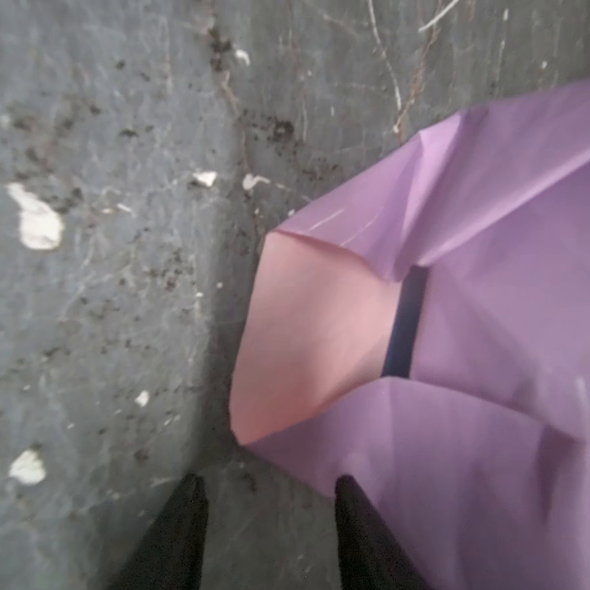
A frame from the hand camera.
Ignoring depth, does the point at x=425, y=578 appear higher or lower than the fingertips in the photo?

lower

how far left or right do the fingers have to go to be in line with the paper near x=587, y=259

66 millimeters right

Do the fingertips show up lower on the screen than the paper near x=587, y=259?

yes

